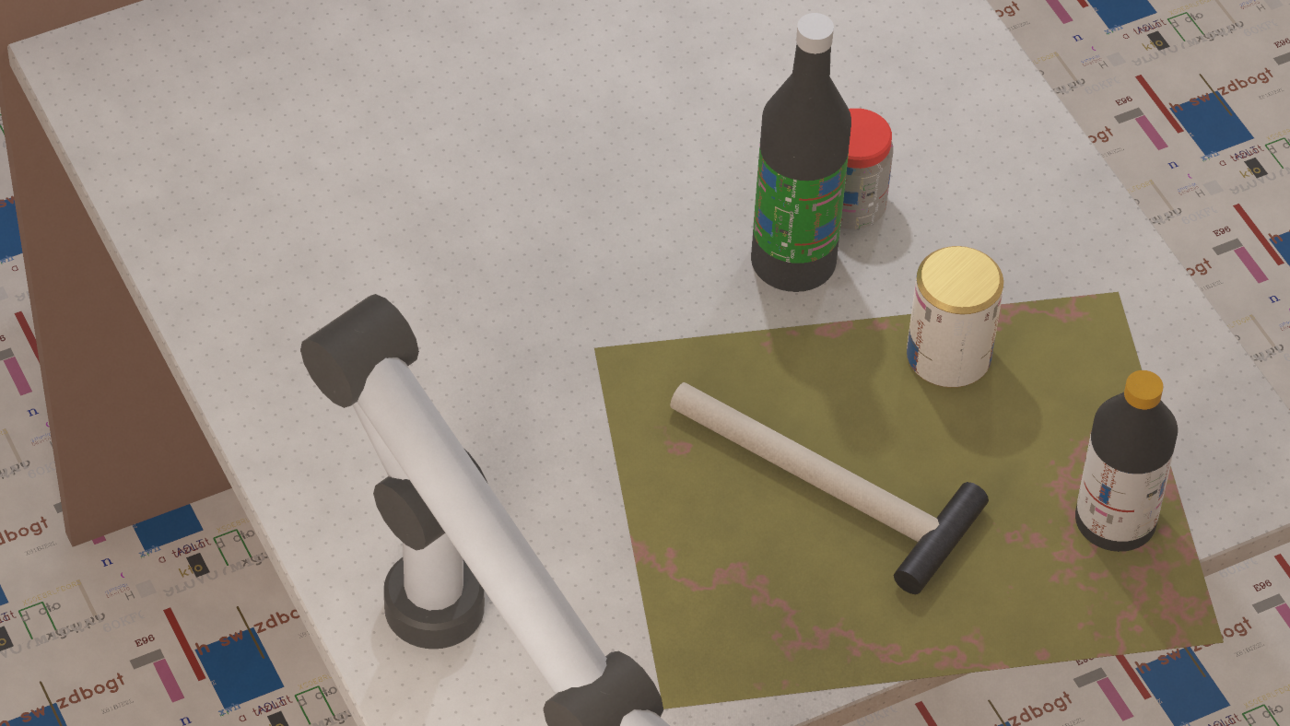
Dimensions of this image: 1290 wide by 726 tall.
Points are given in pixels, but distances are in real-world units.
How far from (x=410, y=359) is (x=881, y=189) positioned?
581mm

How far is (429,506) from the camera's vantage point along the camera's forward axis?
116.72 inches

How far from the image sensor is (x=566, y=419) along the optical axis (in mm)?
3294

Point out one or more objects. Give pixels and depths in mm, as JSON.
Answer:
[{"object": "hammer", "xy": [846, 486], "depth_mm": 3229}]

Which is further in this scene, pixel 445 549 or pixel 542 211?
pixel 542 211

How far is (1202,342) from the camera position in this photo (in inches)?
132.53

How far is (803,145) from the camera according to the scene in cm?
323.7

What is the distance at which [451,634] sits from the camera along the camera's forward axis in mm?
3129

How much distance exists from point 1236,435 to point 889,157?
1.271ft

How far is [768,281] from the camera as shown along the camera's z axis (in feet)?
11.119

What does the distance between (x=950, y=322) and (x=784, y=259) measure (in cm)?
17.9

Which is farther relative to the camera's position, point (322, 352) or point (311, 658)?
point (311, 658)

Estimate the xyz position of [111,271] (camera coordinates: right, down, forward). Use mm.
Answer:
(-533, -91, 3848)

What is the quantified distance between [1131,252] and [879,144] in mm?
253

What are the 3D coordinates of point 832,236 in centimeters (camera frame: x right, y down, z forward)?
(16.3, -11.0, 334.9)

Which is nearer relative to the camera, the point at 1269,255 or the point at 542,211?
the point at 542,211

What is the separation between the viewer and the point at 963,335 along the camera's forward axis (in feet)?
10.712

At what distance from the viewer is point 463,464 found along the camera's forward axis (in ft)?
9.713
